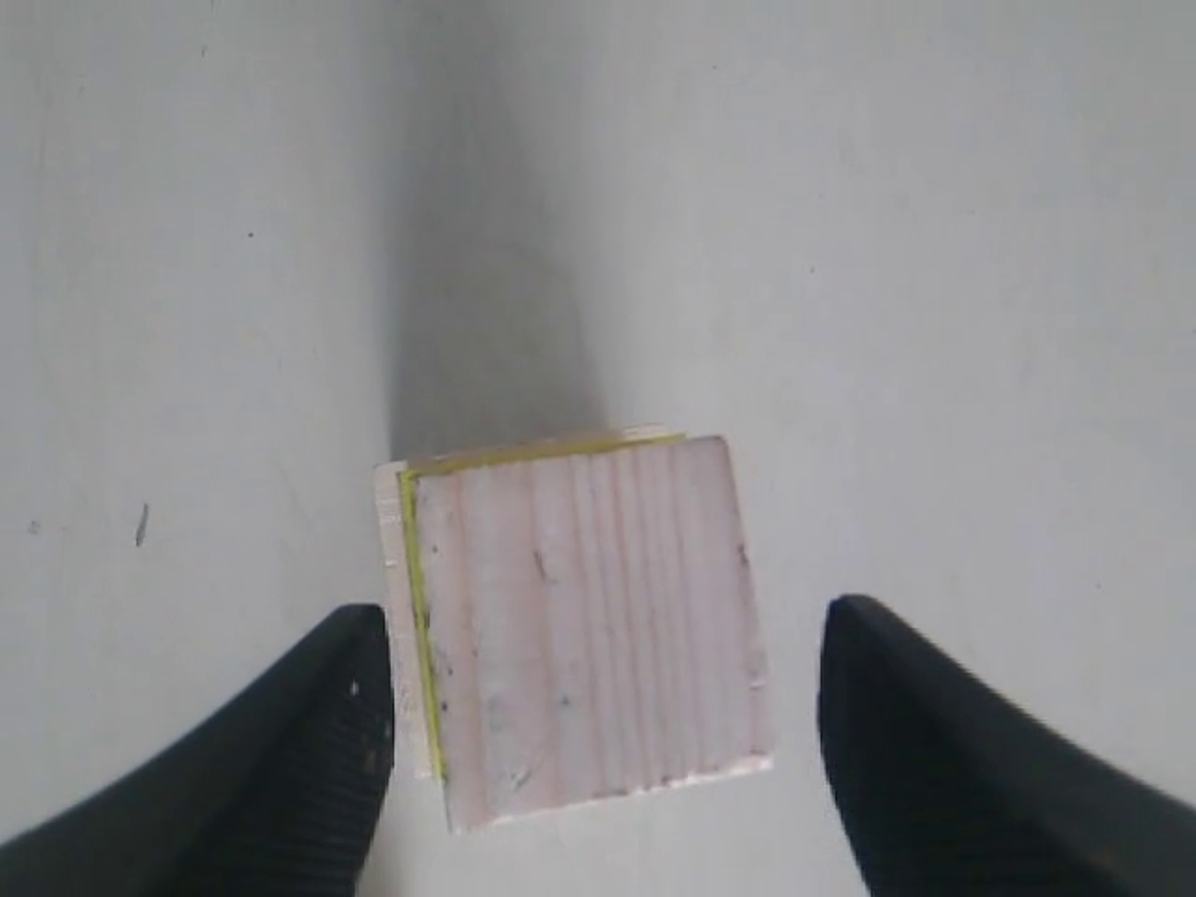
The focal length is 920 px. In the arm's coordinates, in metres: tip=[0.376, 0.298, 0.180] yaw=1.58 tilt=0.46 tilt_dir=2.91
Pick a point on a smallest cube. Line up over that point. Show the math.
Smallest cube: pixel (580, 653)
Spot straight below the gripper: (593, 654)
Offset right in the picture: about -0.002 m
Offset up in the picture: about 0.000 m
Picture right, in the arm's axes = (cos(yaw), sin(yaw)) = (cos(1.58), sin(1.58)) = (-0.009, 1.000)
Picture up, in the arm's axes = (-sin(yaw), cos(yaw)) = (-1.000, -0.009)
Move = offset right * picture right + offset up * picture up = -0.002 * (-0.009, 1.000) + 0.000 * (-1.000, -0.009) = (0.000, -0.002) m
Goal = tip + move = (0.376, 0.298) + (0.000, -0.002) = (0.376, 0.296) m
Distance to move = sqrt(0.000^2 + (-0.002)^2) = 0.002 m
Lined up to begin with (within 0.02 m)? 0.002 < 0.02, so yes
